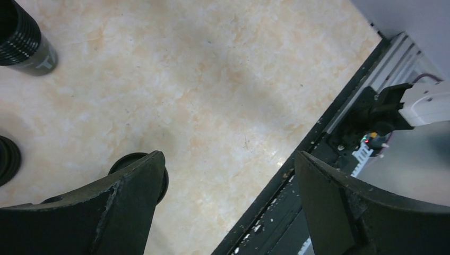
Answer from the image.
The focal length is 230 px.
right of the claw: the loose lid at (5, 159)?
no
Tell me whether the jaws would still fall short of the loose lid at (5, 159) once pushed 7 centimetres along their axis.
yes
